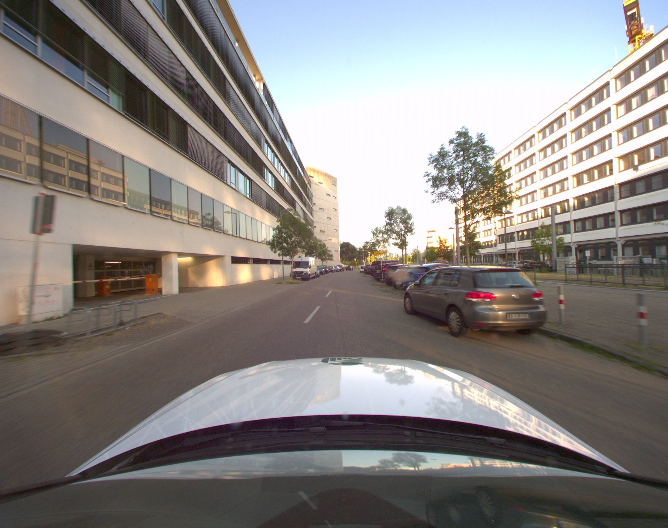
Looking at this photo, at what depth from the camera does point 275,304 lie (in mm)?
10241

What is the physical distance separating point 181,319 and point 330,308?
183 inches

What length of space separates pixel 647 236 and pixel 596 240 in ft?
18.6

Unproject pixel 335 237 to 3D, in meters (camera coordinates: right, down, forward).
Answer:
(-0.87, -7.55, 76.52)

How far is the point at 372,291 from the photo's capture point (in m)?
15.1

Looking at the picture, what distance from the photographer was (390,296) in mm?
12369

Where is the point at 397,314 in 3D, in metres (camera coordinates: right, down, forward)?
(1.77, 1.55, 7.57)

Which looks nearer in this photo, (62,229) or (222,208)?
(62,229)

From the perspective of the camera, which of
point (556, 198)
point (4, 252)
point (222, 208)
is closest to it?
point (4, 252)

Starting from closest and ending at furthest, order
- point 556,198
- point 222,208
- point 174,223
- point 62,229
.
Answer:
point 62,229 → point 174,223 → point 222,208 → point 556,198

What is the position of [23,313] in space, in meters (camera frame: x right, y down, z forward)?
(-9.09, 1.44, 7.20)

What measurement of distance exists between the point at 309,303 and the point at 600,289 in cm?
1188

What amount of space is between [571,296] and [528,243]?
44.9m

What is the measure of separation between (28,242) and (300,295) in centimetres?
951

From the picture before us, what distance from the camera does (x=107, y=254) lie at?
1377 cm

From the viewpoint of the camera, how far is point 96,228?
9430 millimetres

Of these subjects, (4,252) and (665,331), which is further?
(4,252)

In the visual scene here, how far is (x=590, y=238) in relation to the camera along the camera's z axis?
33.3 metres

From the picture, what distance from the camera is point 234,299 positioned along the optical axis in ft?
38.4

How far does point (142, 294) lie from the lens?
14.6 m

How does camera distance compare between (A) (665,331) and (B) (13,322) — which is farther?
(B) (13,322)

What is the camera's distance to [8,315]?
272 inches

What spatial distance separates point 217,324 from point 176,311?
2733 mm
